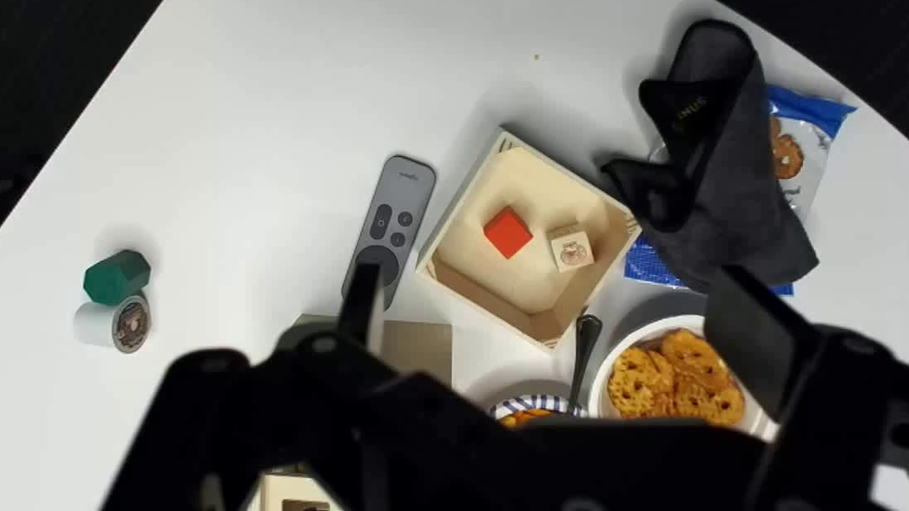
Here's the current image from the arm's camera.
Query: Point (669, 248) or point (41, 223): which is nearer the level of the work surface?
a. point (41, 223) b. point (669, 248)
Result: a.
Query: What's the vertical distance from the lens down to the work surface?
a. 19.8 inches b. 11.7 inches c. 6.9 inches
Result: a.
